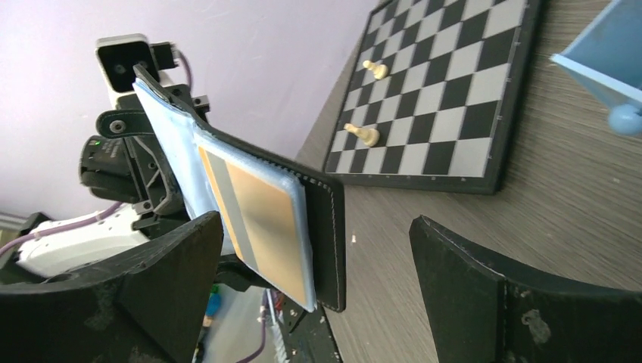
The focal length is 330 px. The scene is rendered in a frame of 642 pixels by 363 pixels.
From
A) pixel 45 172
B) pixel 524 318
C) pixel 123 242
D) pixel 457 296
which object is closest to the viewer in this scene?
pixel 524 318

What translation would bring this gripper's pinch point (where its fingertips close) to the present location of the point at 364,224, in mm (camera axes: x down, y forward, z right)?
(37, 277, 57)

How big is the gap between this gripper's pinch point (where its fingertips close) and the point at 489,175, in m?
0.184

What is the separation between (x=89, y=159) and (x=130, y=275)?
30.6cm

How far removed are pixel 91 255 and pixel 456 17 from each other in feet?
1.731

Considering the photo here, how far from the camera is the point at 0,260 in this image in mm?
399

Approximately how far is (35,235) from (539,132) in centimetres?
57.7

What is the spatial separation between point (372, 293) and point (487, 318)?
1.007 ft

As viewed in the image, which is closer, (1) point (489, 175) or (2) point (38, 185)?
(1) point (489, 175)

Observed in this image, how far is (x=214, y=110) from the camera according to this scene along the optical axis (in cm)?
68.9

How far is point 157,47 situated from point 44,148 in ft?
1.773

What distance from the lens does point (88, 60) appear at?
0.586 metres

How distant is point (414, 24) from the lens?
437 millimetres

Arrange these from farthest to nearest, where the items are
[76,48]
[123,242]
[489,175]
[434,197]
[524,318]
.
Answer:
[76,48] → [123,242] → [434,197] → [489,175] → [524,318]

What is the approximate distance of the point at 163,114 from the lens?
0.523 feet

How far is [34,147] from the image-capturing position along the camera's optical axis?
2.084 ft

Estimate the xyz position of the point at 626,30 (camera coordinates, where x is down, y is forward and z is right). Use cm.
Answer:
(-8.7, 18.6, 17.3)

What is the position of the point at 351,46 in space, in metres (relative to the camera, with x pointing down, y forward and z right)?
(-0.289, 0.693, 0.061)

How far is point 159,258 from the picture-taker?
91 millimetres

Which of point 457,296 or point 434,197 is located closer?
point 457,296

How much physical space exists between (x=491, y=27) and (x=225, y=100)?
0.521m

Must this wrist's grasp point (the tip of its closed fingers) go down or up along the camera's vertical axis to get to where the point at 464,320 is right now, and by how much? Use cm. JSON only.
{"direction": "down", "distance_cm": 2.3}

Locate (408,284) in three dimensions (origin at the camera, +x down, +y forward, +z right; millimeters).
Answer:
(104, 331, 87)

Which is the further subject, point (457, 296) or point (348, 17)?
point (348, 17)

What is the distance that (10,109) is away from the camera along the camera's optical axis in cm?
59.4

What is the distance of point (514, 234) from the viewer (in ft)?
0.836

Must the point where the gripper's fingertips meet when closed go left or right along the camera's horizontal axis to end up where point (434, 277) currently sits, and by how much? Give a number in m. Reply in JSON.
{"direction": "right", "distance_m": 0.043}
